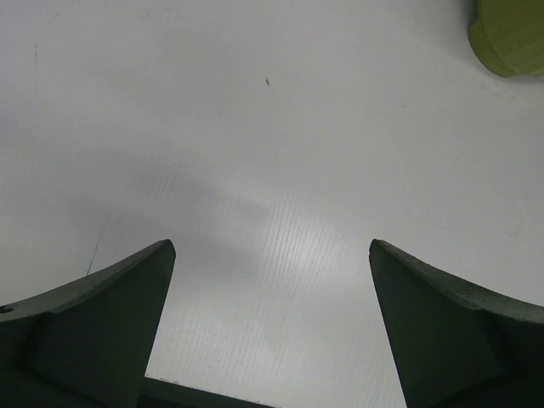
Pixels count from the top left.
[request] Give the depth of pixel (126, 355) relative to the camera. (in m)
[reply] It's 0.103m away.
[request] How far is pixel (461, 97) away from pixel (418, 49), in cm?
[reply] 6.4cm or so.
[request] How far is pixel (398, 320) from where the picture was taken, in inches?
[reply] I'd estimate 4.6in.
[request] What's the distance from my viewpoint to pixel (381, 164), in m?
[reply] 0.310m from the camera.
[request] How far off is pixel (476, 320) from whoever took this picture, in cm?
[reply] Maybe 7.1cm.
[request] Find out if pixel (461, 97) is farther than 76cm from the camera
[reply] No.
